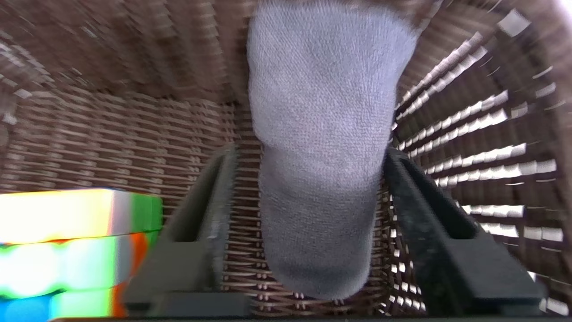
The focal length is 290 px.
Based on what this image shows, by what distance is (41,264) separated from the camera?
103mm

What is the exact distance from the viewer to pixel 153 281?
6.7 cm

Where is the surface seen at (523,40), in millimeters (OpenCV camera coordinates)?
(93, -48, 111)

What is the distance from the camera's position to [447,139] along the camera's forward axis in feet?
0.483

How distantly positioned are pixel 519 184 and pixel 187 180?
167 millimetres

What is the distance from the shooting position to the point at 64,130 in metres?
0.180

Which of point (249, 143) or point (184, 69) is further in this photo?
point (249, 143)

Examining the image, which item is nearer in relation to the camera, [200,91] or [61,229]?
[61,229]

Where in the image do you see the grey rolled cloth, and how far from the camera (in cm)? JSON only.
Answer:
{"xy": [324, 134], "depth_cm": 10.8}

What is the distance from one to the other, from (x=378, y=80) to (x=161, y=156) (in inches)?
5.39

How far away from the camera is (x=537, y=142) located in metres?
0.105

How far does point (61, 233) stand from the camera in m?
0.106

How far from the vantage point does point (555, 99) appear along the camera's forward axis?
0.101m

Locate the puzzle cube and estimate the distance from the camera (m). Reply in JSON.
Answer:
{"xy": [68, 244], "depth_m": 0.105}

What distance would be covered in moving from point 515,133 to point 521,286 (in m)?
0.072

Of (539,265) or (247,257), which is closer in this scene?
(539,265)

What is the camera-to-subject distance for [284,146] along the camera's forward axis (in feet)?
0.364

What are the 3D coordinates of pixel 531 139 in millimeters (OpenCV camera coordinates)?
(93, -9, 107)

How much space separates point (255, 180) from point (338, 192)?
82 millimetres
